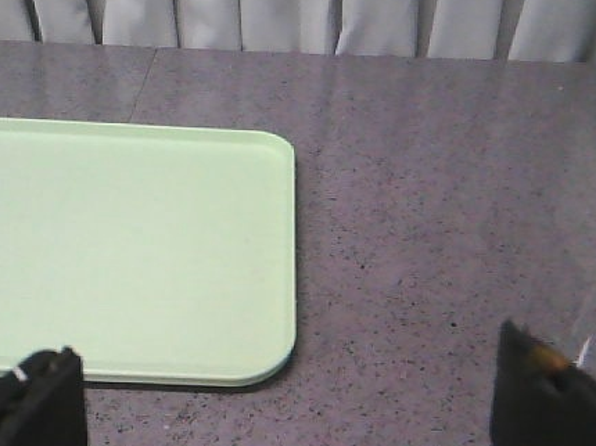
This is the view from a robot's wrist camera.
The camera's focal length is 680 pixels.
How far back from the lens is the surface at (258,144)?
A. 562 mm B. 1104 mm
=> A.
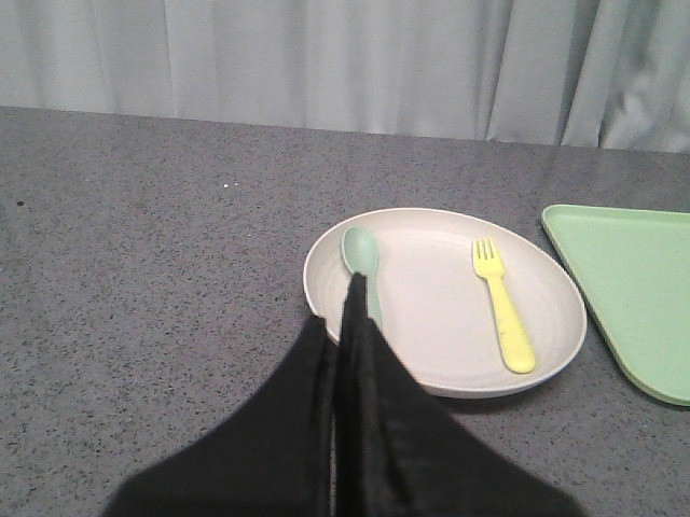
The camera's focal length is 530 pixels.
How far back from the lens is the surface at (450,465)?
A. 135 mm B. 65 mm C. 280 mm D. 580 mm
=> B.
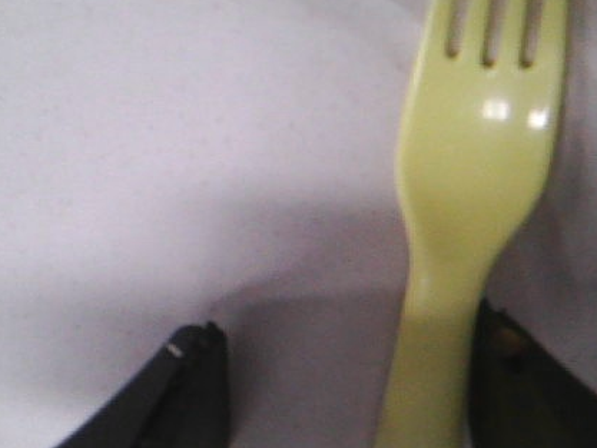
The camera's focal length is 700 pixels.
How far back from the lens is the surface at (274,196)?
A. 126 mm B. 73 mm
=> A.
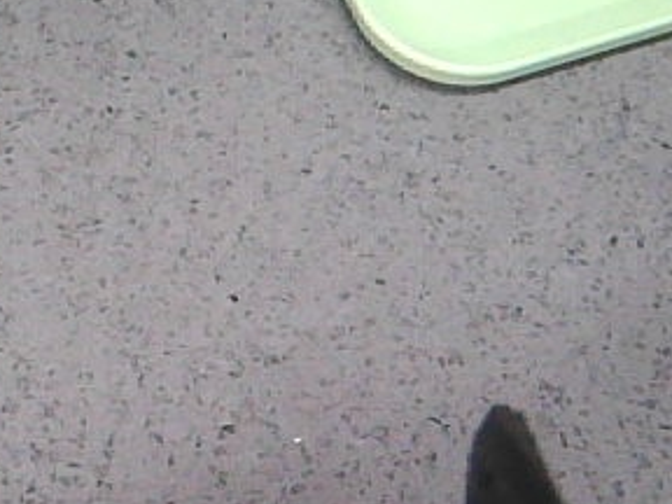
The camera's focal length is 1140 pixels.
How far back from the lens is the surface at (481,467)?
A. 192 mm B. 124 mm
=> B.
